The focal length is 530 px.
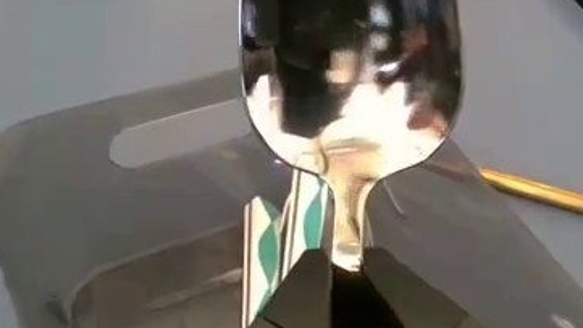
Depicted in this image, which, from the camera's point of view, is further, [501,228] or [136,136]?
[501,228]

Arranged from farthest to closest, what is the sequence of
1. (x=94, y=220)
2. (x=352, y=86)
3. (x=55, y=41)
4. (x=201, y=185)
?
(x=55, y=41), (x=201, y=185), (x=94, y=220), (x=352, y=86)

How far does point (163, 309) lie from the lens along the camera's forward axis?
0.20 m

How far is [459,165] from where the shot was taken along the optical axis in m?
0.28

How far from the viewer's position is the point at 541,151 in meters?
0.29

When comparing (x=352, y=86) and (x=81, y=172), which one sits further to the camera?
(x=81, y=172)

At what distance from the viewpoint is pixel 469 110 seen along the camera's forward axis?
0.30 meters

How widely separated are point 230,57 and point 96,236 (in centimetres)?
15.2

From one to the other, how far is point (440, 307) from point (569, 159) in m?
0.25

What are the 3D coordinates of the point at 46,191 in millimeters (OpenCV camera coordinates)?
(-74, 8, 157)

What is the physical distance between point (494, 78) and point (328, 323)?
292 mm

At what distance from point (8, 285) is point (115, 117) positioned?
0.09 m

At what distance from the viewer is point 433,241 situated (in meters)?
0.24

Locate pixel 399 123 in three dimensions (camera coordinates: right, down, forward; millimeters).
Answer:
(23, -8, 110)

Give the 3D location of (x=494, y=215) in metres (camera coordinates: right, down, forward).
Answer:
(0.100, 0.026, 0.257)

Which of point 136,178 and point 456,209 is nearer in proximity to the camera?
point 136,178

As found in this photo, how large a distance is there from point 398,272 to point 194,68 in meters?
0.23

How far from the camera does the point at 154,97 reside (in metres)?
0.17

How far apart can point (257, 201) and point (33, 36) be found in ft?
0.58

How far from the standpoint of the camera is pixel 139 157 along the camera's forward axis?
179 mm

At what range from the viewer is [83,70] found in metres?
0.29

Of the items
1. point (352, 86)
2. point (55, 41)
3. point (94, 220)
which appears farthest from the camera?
point (55, 41)

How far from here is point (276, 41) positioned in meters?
0.11
